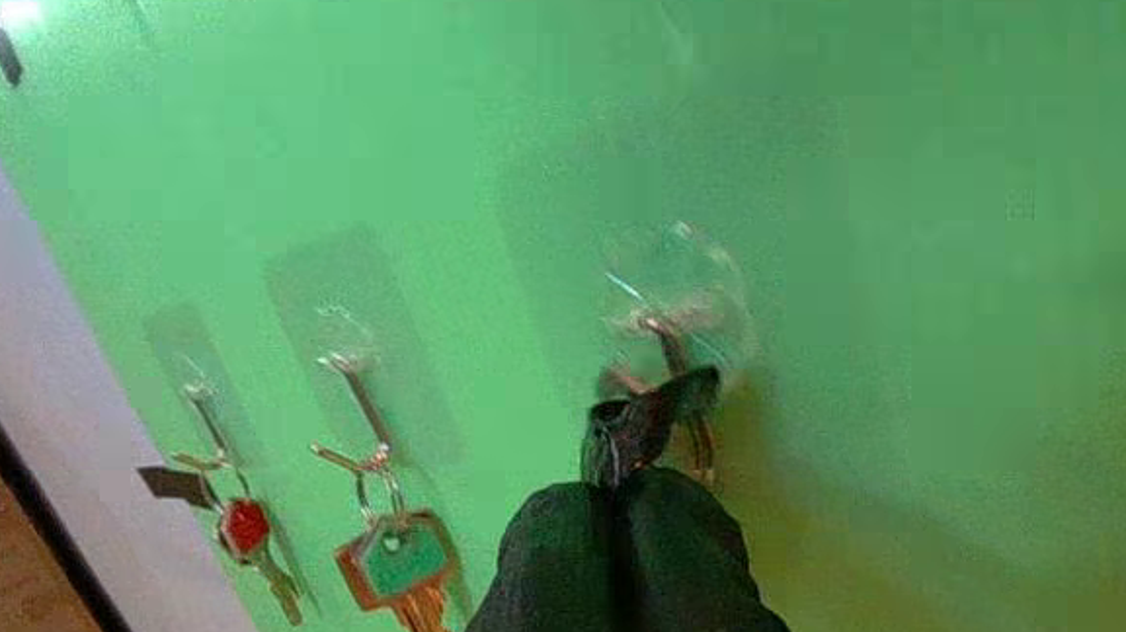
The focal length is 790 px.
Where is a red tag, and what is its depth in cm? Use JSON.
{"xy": [244, 527], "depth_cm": 24.7}
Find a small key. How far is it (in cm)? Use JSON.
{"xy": [401, 566], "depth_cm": 17.5}
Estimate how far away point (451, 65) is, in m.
0.110
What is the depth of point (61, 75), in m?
0.209
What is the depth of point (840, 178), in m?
0.080
